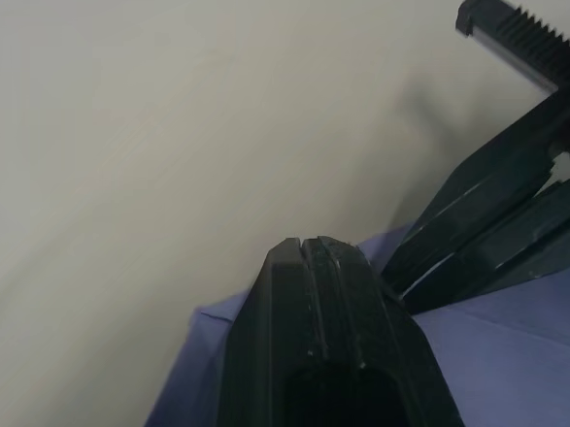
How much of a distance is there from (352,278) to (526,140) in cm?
5.7

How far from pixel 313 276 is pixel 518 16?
115 millimetres

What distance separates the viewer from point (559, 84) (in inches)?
4.38

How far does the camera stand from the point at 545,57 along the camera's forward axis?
4.53 inches

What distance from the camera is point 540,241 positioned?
84mm

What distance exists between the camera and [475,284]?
0.282ft

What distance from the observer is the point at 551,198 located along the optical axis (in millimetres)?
88

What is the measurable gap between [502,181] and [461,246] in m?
0.017

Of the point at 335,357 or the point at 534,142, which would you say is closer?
the point at 335,357

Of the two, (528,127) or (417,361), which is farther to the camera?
(528,127)

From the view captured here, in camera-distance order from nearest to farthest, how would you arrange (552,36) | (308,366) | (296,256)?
(308,366), (296,256), (552,36)

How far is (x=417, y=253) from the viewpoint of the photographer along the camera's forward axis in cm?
9.3

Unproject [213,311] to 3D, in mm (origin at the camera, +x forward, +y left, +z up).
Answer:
(103, 20, -26)

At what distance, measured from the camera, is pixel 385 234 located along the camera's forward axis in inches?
4.98

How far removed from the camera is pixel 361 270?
0.239 ft

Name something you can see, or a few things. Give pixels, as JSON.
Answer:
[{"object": "paper", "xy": [512, 373]}]

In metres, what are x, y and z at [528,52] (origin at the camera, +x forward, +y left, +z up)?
(0.118, -0.075, 0.049)
